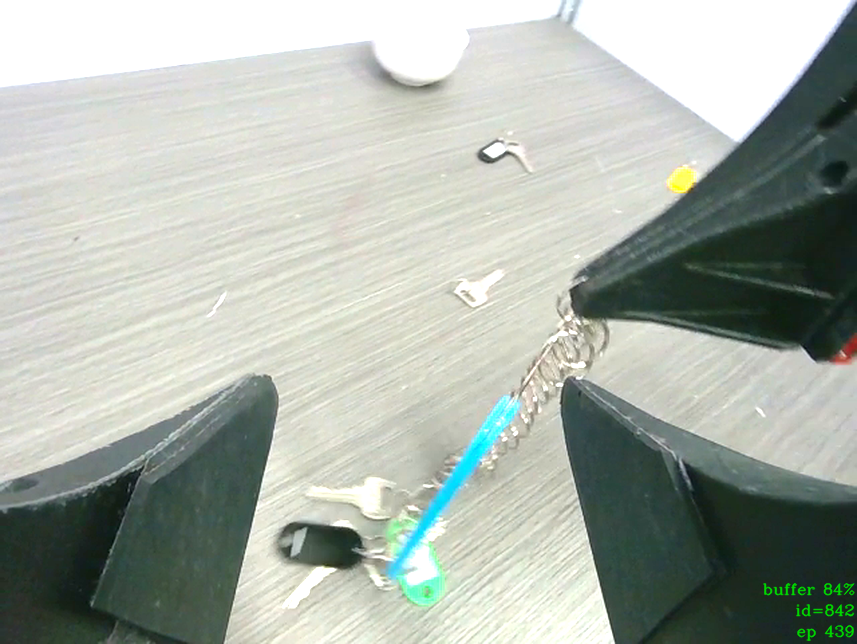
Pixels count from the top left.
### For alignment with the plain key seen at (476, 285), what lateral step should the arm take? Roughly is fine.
43 mm right

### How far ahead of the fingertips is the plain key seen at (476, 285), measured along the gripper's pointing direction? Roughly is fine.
219 mm

